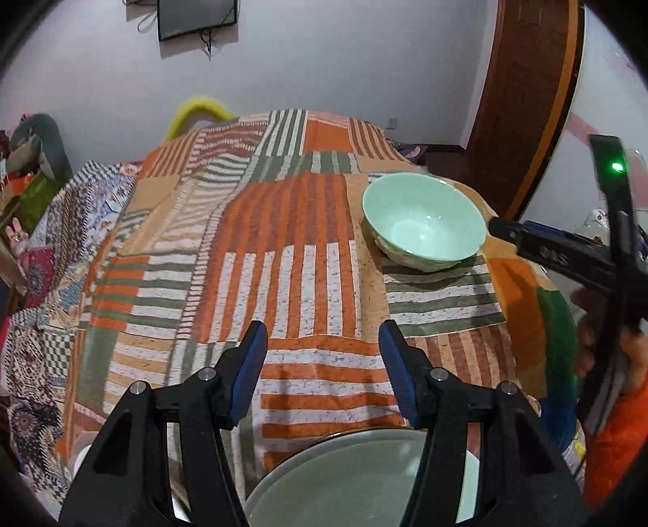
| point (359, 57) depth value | 111.9 centimeters |
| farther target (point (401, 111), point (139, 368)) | Point (401, 111) |
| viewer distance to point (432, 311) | 22.4 centimeters |
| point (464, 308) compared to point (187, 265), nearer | Point (464, 308) |
